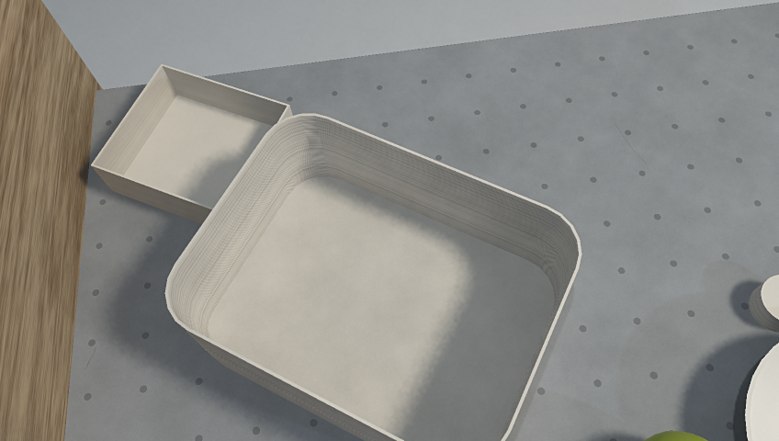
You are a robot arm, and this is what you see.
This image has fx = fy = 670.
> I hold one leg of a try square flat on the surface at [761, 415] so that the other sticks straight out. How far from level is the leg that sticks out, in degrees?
46°
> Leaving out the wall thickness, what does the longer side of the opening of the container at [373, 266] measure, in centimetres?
24 cm
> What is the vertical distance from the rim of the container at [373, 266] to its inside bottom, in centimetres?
9 cm
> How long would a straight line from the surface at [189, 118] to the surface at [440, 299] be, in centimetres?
29 cm
